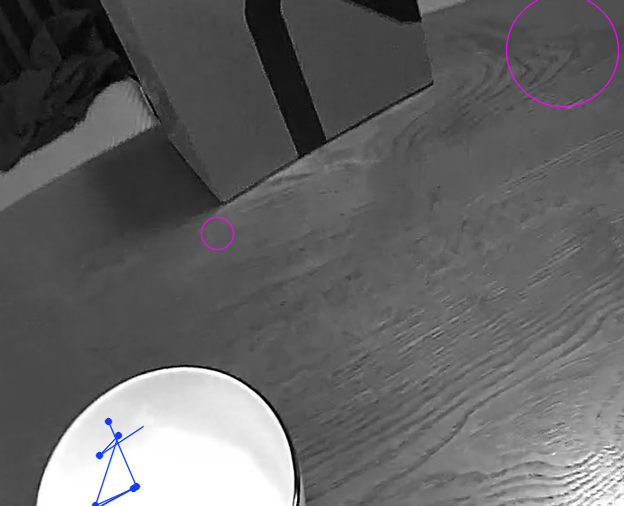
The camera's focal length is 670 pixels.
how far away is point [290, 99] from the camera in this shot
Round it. The depth is 0.41m.
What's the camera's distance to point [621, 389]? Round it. Close to 0.28m.
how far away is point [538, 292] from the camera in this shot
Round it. Looks like 0.33m.
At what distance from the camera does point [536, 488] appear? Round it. I'd estimate 0.26m.
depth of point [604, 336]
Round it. Looks like 0.30m.
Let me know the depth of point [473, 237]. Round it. 0.36m or so.
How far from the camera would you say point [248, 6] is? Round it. 0.36m, roughly.
